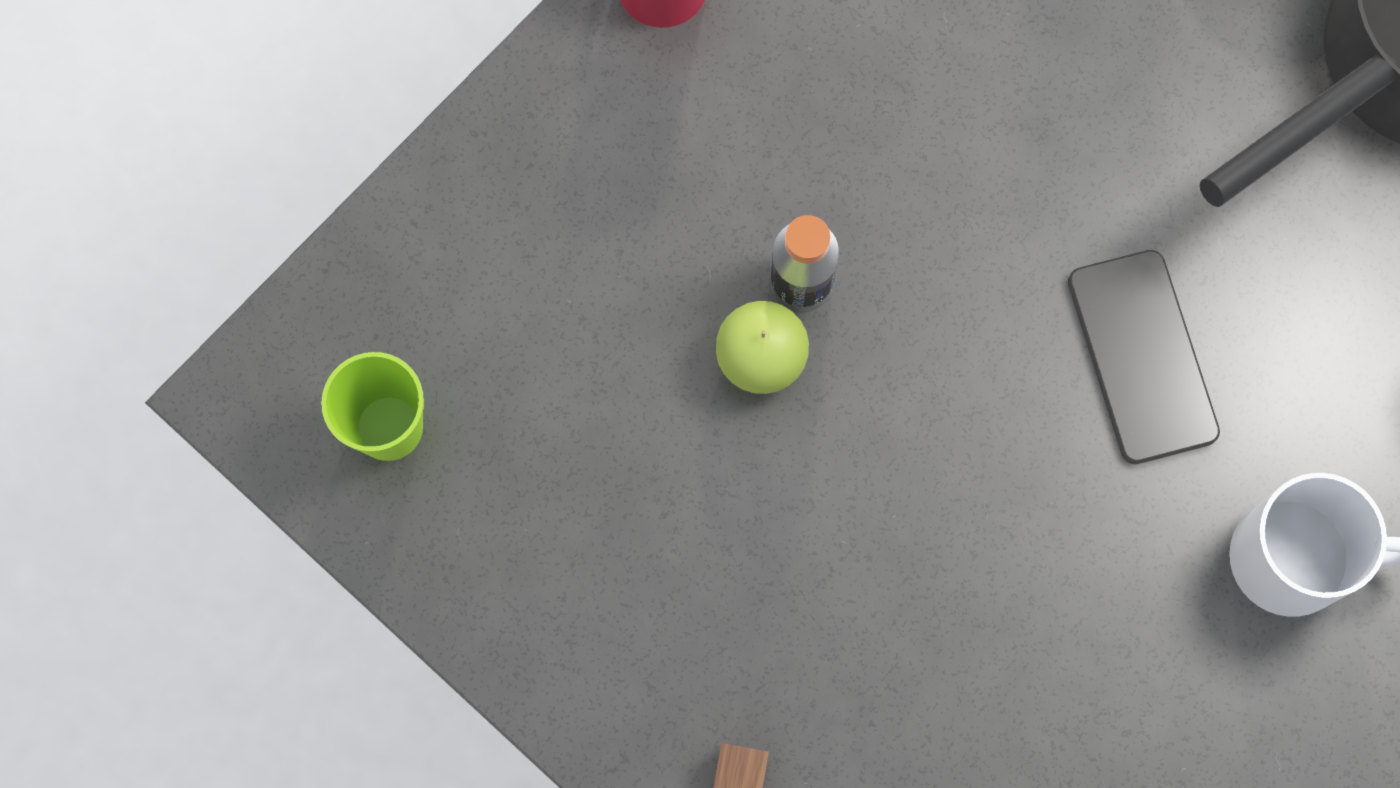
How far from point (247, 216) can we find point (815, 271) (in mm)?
1089

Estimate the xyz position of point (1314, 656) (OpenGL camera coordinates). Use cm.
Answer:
(42.1, -18.0, -152.3)

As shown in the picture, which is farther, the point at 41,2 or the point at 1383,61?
the point at 41,2

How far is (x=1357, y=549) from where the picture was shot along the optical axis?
150.8cm

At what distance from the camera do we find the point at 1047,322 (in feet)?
5.187

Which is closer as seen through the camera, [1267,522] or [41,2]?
[1267,522]

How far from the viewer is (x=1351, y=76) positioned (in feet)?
4.990

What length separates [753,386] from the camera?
5.021ft

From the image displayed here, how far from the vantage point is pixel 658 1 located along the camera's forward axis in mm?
1590

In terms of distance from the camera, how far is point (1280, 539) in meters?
1.539

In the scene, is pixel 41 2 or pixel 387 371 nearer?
pixel 387 371

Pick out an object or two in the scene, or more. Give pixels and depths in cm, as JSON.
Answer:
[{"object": "cup", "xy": [375, 405], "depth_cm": 156.5}, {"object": "bottle", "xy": [804, 264], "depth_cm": 149.7}]

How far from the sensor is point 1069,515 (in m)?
1.547

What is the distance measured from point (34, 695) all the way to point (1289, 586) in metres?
1.384

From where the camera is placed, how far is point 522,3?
2.482m

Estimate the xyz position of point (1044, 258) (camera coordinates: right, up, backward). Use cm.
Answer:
(24.7, 9.7, -159.2)

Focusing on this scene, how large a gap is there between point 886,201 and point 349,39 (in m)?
1.047

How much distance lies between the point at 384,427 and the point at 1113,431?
0.513 m
